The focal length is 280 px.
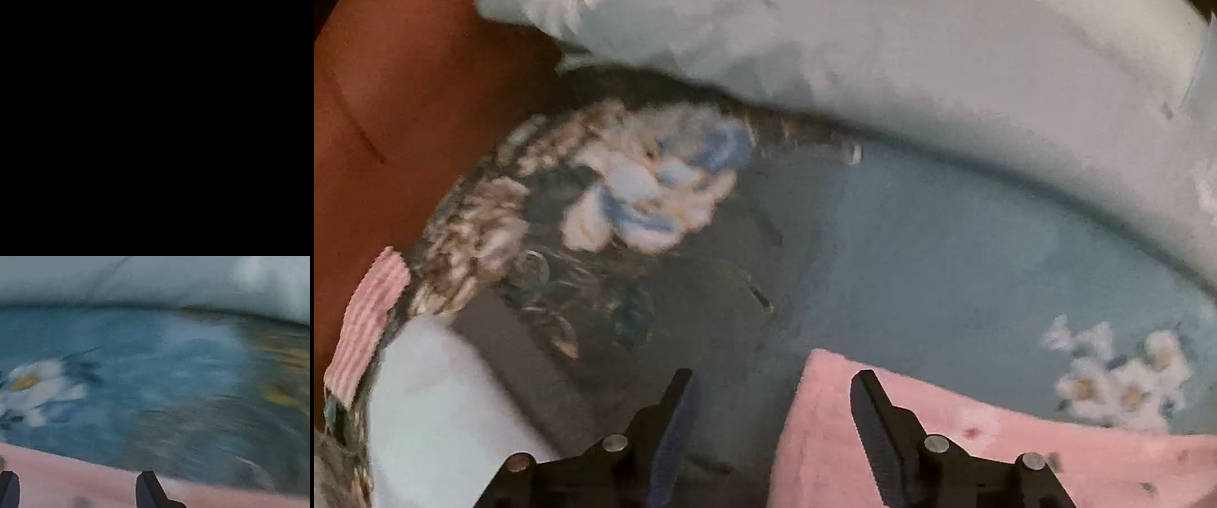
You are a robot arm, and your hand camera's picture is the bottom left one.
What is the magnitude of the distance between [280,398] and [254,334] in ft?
0.271

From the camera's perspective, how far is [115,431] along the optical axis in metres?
0.217

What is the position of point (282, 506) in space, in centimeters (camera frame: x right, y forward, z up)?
(9.6, 16.7, -8.2)

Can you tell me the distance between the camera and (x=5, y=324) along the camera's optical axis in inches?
13.22

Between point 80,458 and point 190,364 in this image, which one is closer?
point 80,458

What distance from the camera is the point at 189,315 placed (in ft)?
0.998

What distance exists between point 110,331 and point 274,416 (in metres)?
0.191

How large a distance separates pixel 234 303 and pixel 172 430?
159mm

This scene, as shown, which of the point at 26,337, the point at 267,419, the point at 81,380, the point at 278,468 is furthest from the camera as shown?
the point at 26,337

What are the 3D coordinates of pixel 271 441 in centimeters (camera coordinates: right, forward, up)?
(9.6, 20.2, -4.4)

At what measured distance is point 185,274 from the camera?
0.287m

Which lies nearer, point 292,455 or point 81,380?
point 292,455

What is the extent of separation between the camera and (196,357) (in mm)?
265

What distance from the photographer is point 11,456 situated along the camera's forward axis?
20.0 centimetres

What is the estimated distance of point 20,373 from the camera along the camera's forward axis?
0.269m

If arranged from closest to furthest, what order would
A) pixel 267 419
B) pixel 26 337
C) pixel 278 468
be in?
pixel 278 468 < pixel 267 419 < pixel 26 337

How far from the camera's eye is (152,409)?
0.752ft

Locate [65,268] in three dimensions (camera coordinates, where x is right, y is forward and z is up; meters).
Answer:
(-0.105, 0.314, 0.146)

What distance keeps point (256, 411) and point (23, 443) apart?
202 mm

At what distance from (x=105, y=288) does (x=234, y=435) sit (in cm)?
21.4

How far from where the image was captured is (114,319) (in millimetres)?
310

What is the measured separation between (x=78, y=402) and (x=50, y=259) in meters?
0.223

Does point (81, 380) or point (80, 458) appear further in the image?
point (81, 380)
